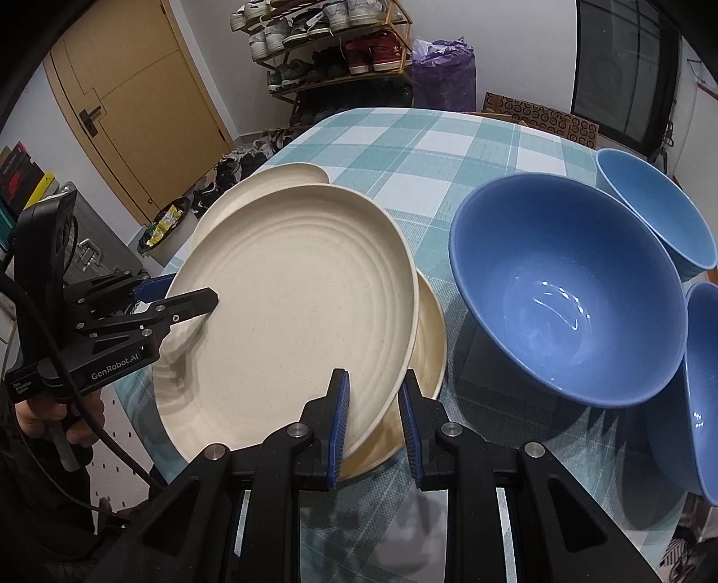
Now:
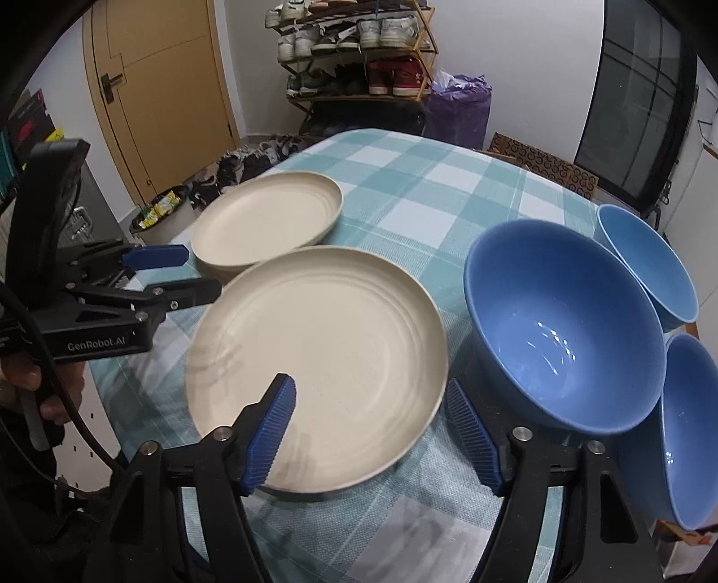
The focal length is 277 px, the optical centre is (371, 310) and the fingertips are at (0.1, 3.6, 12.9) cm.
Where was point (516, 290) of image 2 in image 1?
[515, 249]
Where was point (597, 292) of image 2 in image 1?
[604, 243]
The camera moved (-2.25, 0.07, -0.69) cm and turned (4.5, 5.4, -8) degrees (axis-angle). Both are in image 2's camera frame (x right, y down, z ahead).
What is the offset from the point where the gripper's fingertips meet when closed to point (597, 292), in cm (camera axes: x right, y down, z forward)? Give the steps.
Same point in image 1: (604, 243)
Lens distortion: too large to triangulate
Depth ≈ 17.9 cm
Right of the camera ≈ 19.5 cm
Down from the camera ≈ -1.5 cm
From the fingertips = (right, down, depth) - fingertips = (19.5, -1.5, 17.9) - (0.1, 3.6, 12.9) = (19.4, -5.1, 5.0) cm
Between the fingers? no
